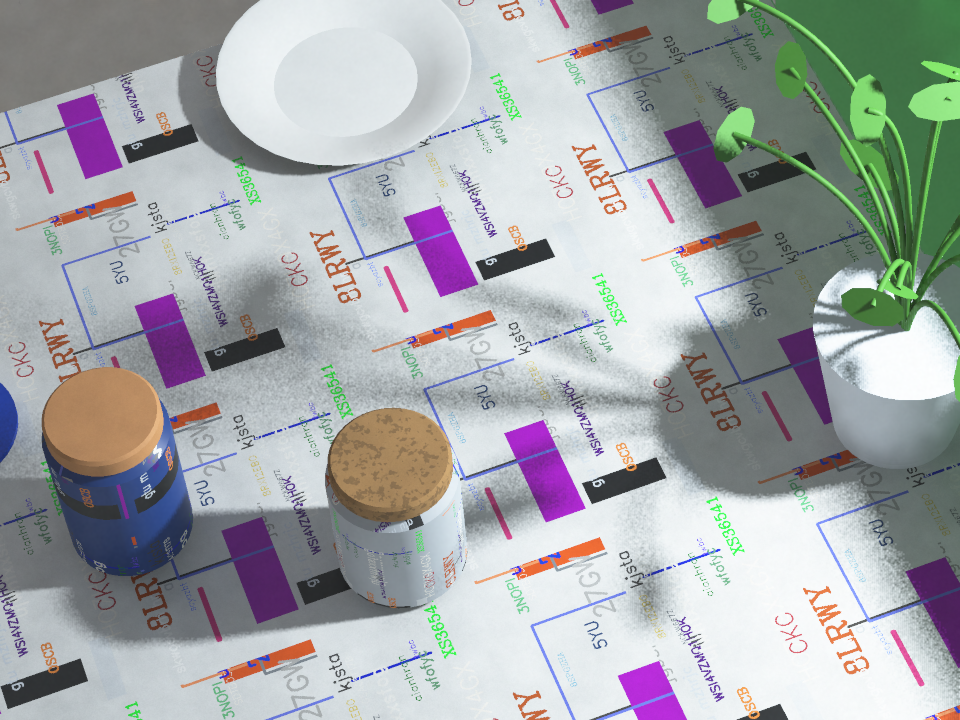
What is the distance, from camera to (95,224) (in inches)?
76.93

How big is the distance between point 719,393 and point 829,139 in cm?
22.6

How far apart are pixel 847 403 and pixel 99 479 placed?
45.7 centimetres

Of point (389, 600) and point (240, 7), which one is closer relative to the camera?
point (389, 600)

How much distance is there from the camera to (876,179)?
1.70 metres

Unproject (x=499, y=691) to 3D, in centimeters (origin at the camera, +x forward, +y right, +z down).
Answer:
(172.8, 1.2, 20.1)

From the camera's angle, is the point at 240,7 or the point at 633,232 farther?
the point at 240,7

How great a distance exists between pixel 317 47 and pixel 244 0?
0.98 m

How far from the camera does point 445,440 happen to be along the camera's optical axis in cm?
169.9

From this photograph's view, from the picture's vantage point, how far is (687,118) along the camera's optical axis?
1.98 m

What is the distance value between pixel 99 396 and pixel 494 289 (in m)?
0.31

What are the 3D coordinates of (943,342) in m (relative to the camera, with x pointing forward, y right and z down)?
(1.736, 0.282, -0.011)

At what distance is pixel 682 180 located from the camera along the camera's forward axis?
194.9 cm

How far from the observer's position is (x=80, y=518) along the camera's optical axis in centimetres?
173.7

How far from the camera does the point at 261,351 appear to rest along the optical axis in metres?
1.88

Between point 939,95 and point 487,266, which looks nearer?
point 939,95

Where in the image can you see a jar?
(396, 508)

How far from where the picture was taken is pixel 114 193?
6.460 feet
